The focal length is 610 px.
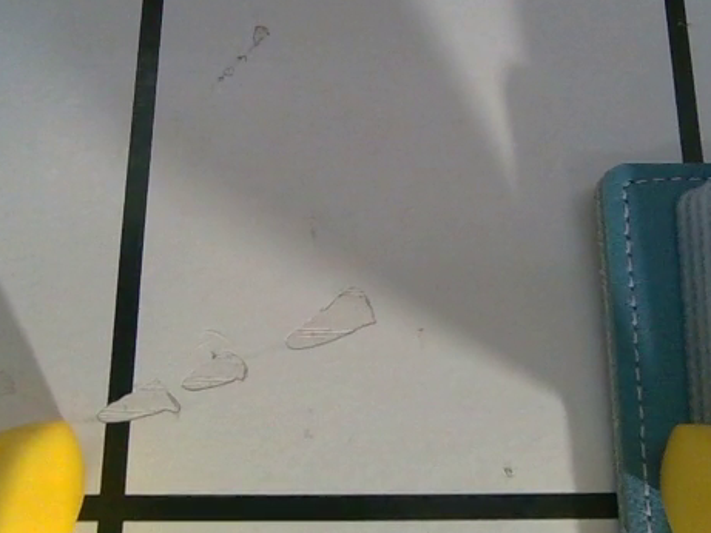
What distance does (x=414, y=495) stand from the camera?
0.326 ft

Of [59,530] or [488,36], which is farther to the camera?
[488,36]

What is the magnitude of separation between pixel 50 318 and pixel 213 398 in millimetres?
31

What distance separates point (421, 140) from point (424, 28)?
22 millimetres

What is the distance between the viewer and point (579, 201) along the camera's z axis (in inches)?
4.22

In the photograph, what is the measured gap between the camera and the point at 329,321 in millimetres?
103

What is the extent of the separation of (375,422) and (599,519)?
3.9 centimetres

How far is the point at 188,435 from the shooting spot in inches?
3.93

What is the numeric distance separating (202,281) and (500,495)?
6.0 centimetres

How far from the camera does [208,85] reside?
0.357 ft

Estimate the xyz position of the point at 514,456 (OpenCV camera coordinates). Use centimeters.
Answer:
(2.6, 3.1, 10.0)

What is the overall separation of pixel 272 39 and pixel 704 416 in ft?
0.318

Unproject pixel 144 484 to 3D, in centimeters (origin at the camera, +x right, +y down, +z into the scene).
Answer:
(-3.3, 3.4, 9.9)

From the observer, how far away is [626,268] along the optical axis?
98 mm

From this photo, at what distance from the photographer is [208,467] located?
0.099 m

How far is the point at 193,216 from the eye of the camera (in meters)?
0.105

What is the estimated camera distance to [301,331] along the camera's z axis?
0.103 meters

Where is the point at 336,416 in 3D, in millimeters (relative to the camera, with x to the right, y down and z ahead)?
(-3, 24, 101)
